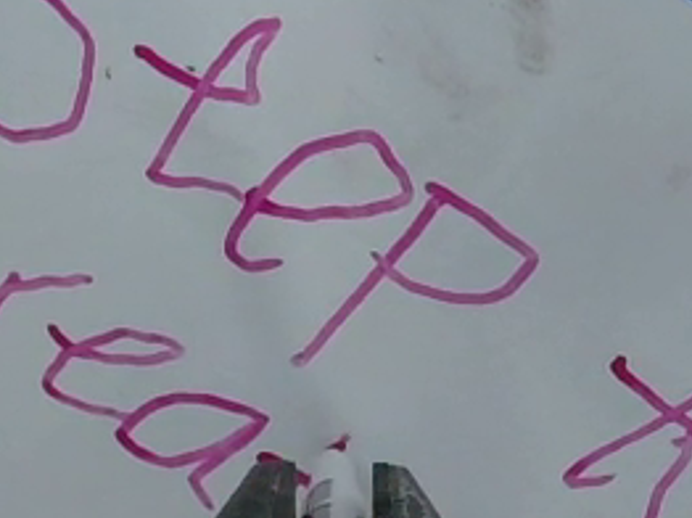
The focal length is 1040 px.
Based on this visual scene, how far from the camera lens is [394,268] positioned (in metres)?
0.181

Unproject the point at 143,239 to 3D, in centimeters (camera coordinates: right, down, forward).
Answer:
(-3.7, -0.3, 19.0)

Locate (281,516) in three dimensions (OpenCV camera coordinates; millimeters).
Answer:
(-8, 32, 125)

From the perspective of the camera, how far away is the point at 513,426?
18.8 centimetres

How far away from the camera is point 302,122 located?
17.4 centimetres

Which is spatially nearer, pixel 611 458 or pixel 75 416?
pixel 611 458

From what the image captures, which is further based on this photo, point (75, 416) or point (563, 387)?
point (75, 416)

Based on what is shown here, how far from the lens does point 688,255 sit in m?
0.167

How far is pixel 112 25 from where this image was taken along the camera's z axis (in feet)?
0.573

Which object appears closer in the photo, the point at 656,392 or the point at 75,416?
the point at 656,392

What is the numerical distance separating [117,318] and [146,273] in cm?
1.2

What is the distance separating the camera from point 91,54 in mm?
178

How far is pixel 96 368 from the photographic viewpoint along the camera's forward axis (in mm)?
204

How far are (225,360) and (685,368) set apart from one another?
8.3 centimetres

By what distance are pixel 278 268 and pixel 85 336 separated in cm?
4.4

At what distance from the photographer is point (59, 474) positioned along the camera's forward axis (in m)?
0.217

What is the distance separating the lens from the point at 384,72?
16.8 centimetres

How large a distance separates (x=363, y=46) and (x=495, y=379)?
2.45 inches

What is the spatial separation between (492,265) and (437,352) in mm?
20

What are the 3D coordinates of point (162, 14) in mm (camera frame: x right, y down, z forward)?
(-30, -39, 171)

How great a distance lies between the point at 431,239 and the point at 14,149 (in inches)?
3.02
